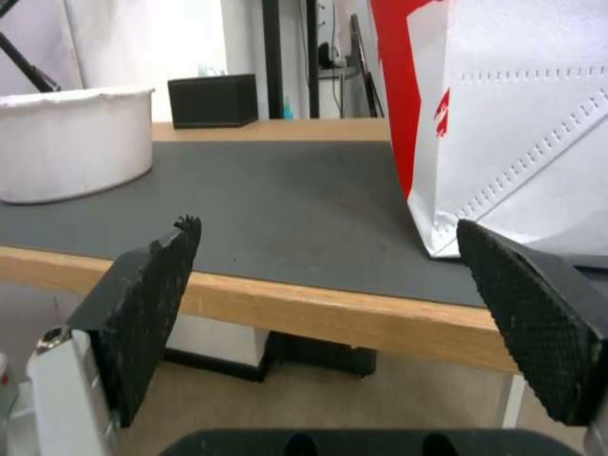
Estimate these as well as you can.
- The surface at 388,323 or the surface at 330,375, farther from camera?
- The surface at 330,375.
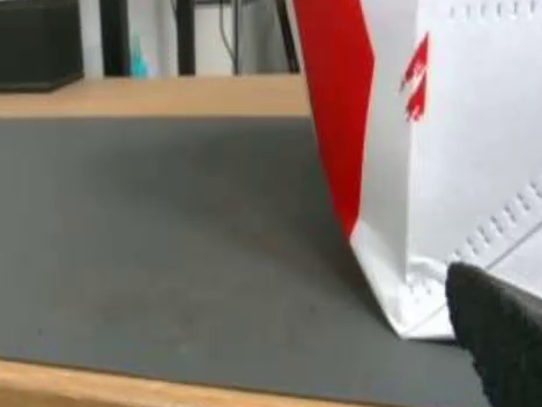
- The surface at 536,59 or the surface at 182,217, farther from camera?
- The surface at 182,217.
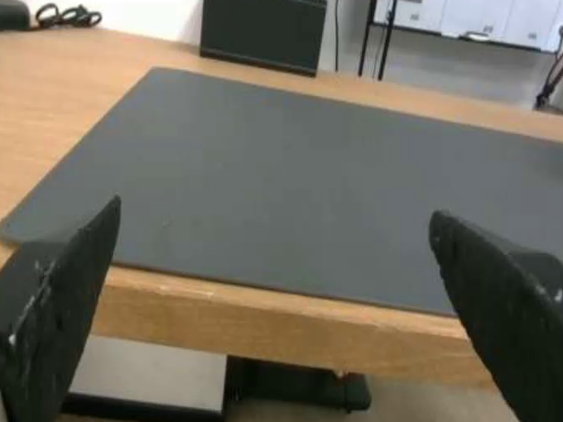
- The surface at 17,159 or the surface at 54,125, farther from camera?
- The surface at 54,125.
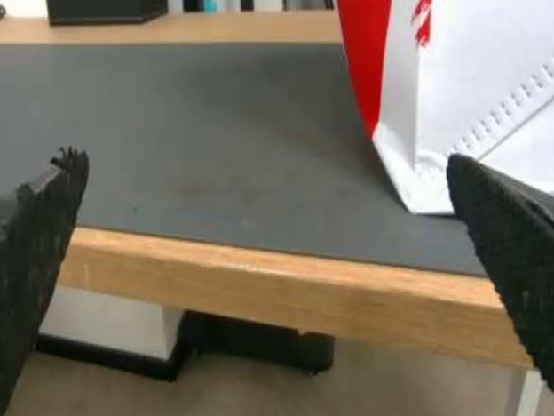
- The surface at 160,276 or the surface at 226,330, farther from camera?
- The surface at 226,330.
